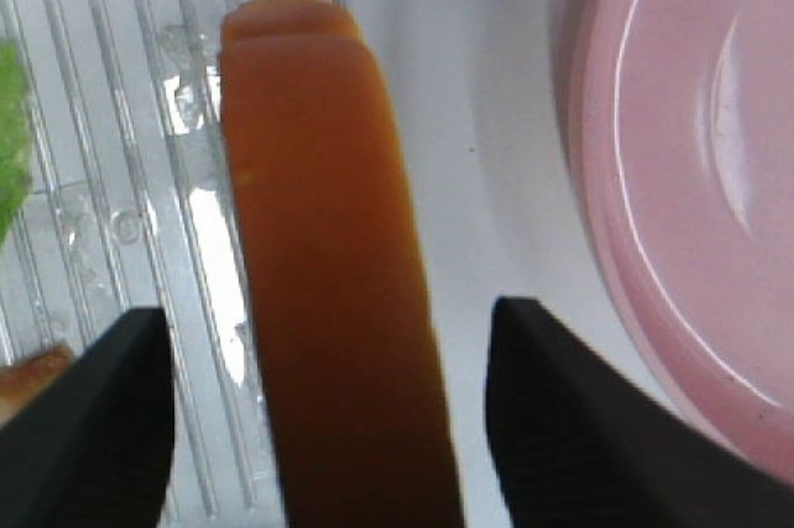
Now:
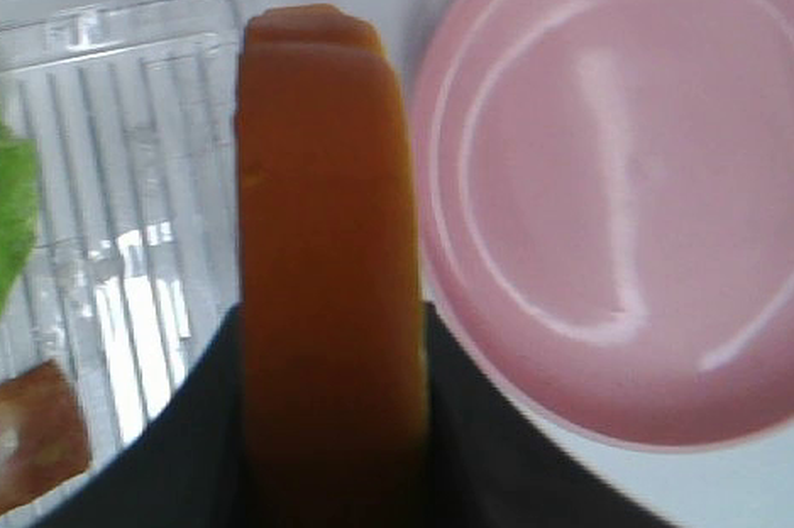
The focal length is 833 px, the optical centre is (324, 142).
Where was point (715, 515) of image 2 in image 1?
out of view
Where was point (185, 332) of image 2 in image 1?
[240, 317]
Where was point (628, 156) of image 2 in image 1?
out of view
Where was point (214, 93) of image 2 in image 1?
out of view
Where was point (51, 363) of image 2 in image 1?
[60, 349]
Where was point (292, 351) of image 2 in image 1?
moved
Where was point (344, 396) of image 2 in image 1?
moved
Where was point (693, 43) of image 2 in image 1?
out of view
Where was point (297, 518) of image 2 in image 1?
moved
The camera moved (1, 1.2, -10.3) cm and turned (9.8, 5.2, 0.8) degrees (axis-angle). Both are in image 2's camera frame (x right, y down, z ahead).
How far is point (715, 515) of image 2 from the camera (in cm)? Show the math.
In image 1: out of view, so can't triangulate
Estimated depth ≈ 33.6 cm
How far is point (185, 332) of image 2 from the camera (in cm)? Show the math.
In image 1: (240, 317)
Lens distortion: small
With the camera's turn undone = (240, 317) rotated by (-9.8, -5.2, -0.8) degrees = (160, 478)
Parallax in y = 478 − 332 = 146 px
Pixels from centre = 478 − 142 = 336 px
Depth = (focal length × move down − pixels from centre × move ahead) / parallax = (833 × 1.2 − 336 × (-10.3)) / 146 = (999.6 − (-3460.8)) / 146 = 4460.4 / 146 = 30.6 cm
